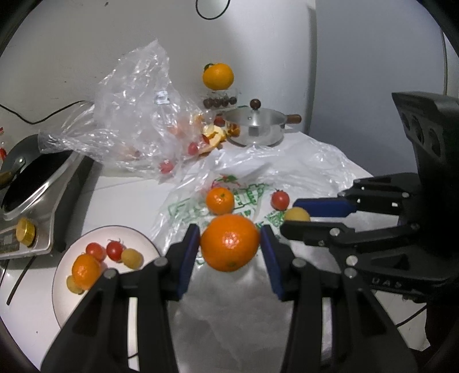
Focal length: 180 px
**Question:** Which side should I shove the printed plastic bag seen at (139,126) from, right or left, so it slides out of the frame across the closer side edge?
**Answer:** Right

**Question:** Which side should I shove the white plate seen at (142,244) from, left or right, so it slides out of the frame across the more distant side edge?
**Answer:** Left

